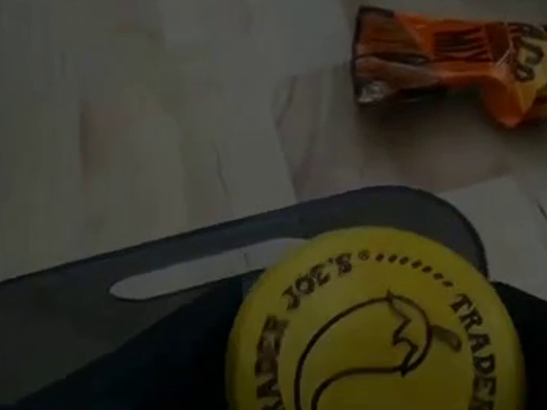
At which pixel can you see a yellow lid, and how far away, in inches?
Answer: (374, 358), 3 inches
